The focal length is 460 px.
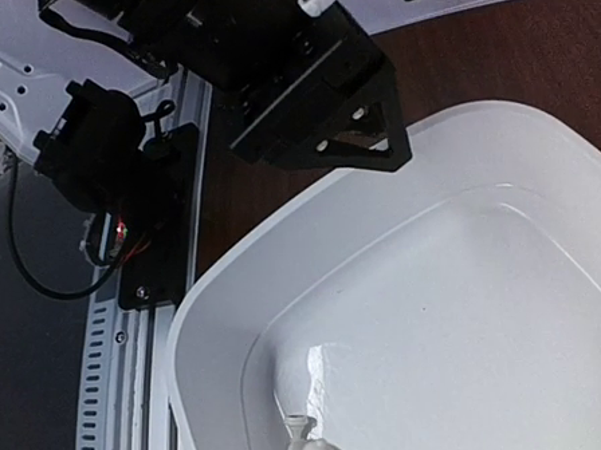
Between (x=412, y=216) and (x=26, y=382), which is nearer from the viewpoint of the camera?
(x=412, y=216)

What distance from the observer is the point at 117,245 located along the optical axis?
0.433 metres

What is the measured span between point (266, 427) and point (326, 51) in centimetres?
24.1

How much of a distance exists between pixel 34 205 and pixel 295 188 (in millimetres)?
394

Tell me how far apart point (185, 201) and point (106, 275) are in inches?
4.12

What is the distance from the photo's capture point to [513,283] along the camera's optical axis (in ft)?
0.882

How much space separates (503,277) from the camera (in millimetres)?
273

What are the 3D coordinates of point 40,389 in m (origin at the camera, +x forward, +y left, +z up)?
(0.389, 0.264, -0.163)

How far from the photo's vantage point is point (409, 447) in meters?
0.246

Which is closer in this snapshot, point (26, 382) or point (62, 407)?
point (62, 407)

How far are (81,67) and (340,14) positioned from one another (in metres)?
0.492

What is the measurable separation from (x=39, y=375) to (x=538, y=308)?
1.490 feet

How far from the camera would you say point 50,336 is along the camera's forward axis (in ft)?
1.365

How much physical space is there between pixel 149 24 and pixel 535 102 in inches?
11.97

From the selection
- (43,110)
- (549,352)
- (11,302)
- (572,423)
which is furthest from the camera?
(11,302)

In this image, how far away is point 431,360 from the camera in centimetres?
26.8

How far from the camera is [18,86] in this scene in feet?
0.910

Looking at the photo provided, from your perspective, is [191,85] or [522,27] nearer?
[522,27]

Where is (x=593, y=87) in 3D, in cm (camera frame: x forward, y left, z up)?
(31.0, -24.0, 11.7)

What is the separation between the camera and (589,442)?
20.4 cm

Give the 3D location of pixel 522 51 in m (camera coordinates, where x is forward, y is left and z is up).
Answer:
(0.355, -0.197, 0.158)

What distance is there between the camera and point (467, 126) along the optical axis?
0.256 meters

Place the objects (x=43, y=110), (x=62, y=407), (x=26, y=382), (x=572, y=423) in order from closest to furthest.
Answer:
(x=572, y=423) → (x=43, y=110) → (x=62, y=407) → (x=26, y=382)
